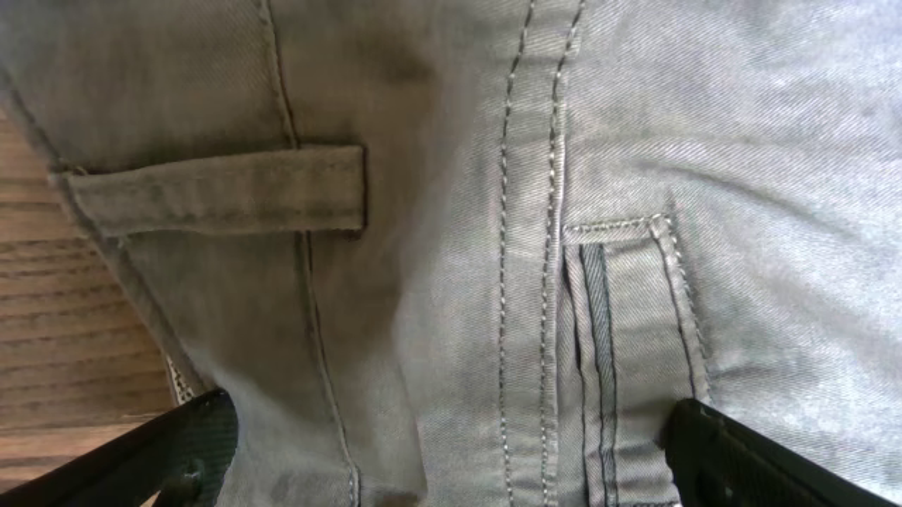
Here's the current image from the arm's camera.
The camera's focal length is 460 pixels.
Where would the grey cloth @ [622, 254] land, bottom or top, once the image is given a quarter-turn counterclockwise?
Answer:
Top.
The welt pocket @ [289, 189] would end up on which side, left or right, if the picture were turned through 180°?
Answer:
Right.
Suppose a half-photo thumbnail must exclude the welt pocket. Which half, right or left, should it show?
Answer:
Right.
